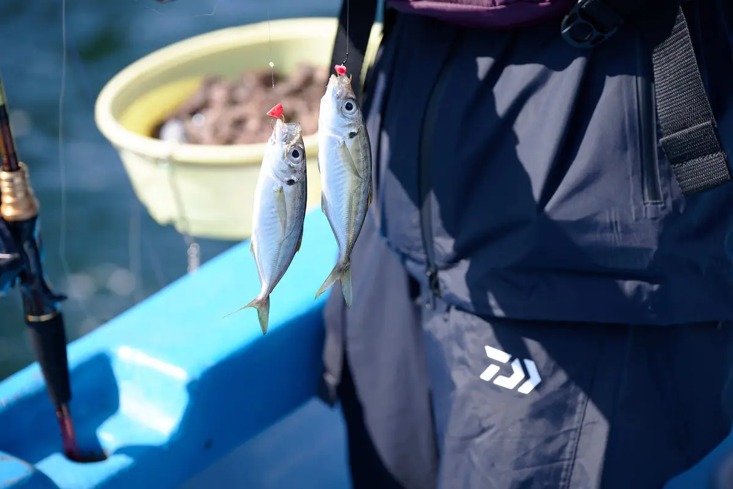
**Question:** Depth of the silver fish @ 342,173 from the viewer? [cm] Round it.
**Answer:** About 78 centimeters.

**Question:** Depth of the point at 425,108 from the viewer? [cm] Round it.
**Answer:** About 91 centimeters.

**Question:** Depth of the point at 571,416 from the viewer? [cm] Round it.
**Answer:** About 91 centimeters.

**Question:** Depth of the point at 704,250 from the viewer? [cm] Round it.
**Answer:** About 85 centimeters.

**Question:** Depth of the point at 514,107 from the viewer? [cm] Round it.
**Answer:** About 87 centimeters.

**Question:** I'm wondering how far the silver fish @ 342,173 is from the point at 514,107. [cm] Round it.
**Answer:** About 17 centimeters.

